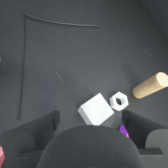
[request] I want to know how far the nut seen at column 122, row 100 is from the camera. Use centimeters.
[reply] approximately 24.4 cm
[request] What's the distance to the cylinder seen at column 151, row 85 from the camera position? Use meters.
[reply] approximately 0.206 m
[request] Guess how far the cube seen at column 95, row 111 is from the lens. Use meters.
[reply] approximately 0.192 m
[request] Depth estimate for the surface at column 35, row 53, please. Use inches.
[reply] approximately 10.3 in
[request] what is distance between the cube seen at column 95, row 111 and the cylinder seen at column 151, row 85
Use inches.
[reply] approximately 4.5 in
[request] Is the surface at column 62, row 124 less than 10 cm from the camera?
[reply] nope
